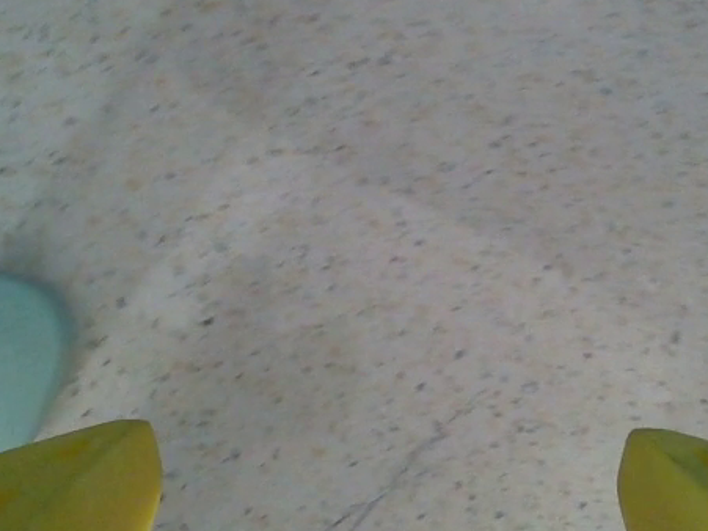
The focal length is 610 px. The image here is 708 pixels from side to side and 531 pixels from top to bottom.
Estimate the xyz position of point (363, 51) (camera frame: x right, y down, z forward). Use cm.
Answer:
(0.4, -8.0, 22.5)

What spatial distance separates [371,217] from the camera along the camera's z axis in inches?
8.81

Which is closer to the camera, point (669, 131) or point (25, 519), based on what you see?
point (25, 519)

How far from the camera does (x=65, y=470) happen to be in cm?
7.5

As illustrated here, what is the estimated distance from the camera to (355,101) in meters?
0.224

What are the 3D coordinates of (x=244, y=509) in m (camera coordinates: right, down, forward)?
(-0.037, 0.082, 0.212)

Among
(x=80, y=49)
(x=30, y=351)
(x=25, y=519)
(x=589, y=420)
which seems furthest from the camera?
(x=589, y=420)

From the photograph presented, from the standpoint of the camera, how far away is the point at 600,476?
0.239 m

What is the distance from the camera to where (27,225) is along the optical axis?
0.201 meters

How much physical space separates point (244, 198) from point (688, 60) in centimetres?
19.9

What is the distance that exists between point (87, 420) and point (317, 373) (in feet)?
0.250

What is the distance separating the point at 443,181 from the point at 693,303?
4.72 inches

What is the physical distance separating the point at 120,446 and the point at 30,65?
0.553ft

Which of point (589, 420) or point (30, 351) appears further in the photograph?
point (589, 420)

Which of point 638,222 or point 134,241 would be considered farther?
point 638,222

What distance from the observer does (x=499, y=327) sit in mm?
232

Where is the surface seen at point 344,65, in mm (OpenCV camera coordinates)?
(-3, -74, 223)

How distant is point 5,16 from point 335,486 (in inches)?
7.63

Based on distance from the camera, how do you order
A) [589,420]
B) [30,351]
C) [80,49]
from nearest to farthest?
[30,351] → [80,49] → [589,420]

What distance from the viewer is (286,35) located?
22.0 centimetres

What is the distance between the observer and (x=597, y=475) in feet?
0.782

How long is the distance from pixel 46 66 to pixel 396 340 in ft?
0.498

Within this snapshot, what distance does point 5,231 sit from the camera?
20.0 centimetres
